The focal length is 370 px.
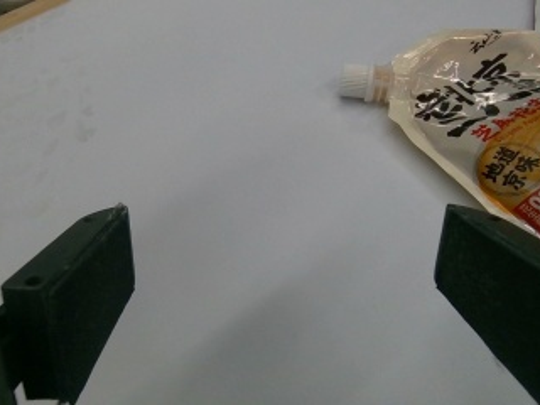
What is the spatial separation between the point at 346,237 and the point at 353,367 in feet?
0.18

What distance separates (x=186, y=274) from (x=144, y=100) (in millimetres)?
128

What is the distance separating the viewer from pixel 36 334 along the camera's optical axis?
6.1cm

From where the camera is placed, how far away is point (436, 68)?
0.20 metres

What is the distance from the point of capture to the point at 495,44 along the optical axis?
20.0 centimetres

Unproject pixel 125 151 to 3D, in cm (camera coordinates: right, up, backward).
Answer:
(-8.4, 3.0, -20.8)

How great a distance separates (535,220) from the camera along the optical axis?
15.1 centimetres

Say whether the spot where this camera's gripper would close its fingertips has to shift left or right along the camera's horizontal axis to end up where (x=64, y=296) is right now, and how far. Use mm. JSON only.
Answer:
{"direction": "left", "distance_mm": 39}

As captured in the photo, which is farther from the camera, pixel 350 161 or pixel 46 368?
pixel 350 161

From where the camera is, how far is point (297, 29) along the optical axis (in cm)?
25.7

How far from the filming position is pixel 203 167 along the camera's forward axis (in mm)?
196

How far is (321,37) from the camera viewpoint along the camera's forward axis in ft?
0.81

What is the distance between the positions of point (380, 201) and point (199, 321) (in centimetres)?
9.7

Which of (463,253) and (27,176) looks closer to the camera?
(463,253)

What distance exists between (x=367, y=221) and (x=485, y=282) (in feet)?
0.28

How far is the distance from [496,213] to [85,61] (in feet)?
0.91

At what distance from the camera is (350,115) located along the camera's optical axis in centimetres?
20.6

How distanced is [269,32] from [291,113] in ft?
0.28

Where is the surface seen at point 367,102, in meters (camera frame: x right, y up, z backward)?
(0.054, 0.057, -0.210)

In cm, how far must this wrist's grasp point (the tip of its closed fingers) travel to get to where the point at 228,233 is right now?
6.2

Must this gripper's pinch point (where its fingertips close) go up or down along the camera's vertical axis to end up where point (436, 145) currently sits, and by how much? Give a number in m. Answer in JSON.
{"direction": "up", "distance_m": 0.035}

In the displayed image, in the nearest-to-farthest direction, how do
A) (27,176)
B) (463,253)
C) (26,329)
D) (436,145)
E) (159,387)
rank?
(26,329)
(463,253)
(159,387)
(436,145)
(27,176)

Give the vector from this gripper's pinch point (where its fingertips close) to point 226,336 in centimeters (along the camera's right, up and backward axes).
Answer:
(-1.9, -4.6, -3.1)

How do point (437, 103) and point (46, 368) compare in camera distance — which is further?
point (437, 103)

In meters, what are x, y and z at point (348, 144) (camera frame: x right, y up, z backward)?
(0.041, 0.030, -0.195)

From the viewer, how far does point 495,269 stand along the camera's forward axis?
79mm

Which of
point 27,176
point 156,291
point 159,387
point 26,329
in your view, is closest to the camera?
point 26,329
